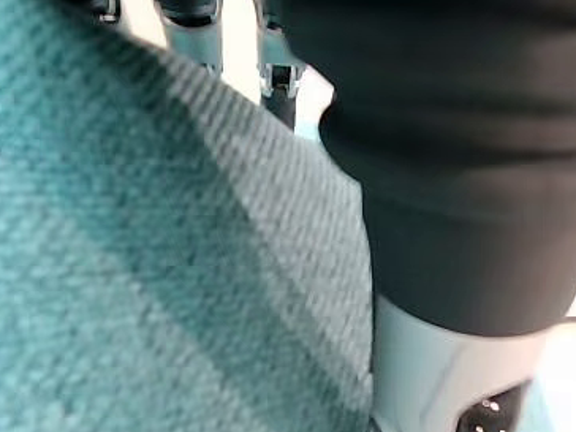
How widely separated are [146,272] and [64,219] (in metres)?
0.016

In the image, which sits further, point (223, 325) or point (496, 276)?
point (223, 325)

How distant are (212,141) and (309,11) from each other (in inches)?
1.76

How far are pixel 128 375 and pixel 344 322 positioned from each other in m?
0.048

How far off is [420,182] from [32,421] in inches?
2.51

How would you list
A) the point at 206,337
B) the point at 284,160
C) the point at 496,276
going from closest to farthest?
the point at 496,276, the point at 206,337, the point at 284,160

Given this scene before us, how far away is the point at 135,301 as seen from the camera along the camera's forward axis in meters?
0.082

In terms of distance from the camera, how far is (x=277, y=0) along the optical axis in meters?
0.072

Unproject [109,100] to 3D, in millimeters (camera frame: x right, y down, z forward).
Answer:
(-34, -22, 92)

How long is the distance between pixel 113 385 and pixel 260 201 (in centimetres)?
4.8

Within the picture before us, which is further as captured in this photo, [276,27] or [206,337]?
[276,27]

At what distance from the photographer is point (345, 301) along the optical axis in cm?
10.8

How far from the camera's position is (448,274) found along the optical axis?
2.62 inches

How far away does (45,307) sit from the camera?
0.073 metres

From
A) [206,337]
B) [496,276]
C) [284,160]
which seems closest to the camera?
[496,276]

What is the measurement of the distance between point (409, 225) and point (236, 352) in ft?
0.143

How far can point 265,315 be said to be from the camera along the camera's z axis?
0.097 m

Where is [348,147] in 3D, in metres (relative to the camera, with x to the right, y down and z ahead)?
(0.008, -0.009, 0.067)

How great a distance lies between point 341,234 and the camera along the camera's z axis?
11.2 cm

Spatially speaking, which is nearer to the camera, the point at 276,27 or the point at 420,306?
the point at 420,306

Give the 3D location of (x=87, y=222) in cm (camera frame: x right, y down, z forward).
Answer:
(-3.4, 0.1, 8.2)

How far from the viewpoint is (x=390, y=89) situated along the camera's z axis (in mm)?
60

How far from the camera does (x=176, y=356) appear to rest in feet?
0.273
